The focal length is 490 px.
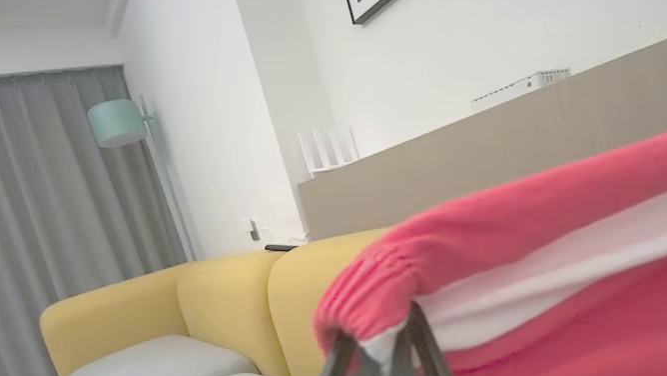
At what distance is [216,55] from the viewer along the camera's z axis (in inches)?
86.76

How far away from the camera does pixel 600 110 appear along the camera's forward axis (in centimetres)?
87.4

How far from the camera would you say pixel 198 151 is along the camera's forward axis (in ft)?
8.893

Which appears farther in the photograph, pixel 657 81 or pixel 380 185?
pixel 380 185

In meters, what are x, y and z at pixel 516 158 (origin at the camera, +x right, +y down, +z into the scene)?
(0.393, -0.064, 1.045)

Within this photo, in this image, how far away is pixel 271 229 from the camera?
7.076 feet

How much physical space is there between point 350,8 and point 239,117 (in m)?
0.666

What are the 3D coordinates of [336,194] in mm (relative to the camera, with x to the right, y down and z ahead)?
(14, 26, 1692)

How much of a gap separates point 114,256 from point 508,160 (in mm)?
2912

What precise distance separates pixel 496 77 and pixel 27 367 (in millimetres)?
3061

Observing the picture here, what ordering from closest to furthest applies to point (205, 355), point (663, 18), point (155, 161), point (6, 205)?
point (663, 18)
point (205, 355)
point (6, 205)
point (155, 161)

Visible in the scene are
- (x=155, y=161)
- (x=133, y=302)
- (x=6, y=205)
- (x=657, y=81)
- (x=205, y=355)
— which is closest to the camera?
(x=657, y=81)

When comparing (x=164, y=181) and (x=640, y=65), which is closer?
(x=640, y=65)

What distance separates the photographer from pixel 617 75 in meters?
0.839

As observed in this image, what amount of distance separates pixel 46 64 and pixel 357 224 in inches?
103.37

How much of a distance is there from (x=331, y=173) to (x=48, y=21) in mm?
2552

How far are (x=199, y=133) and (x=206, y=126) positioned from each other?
0.376 ft

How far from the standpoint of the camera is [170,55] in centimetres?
270.3

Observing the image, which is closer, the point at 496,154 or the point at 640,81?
the point at 640,81

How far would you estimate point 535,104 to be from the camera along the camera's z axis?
98.8 centimetres

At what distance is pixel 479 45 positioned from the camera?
139.1 centimetres

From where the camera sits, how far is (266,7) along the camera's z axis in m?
2.004

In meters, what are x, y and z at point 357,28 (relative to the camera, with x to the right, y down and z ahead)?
(0.091, -0.547, 1.826)
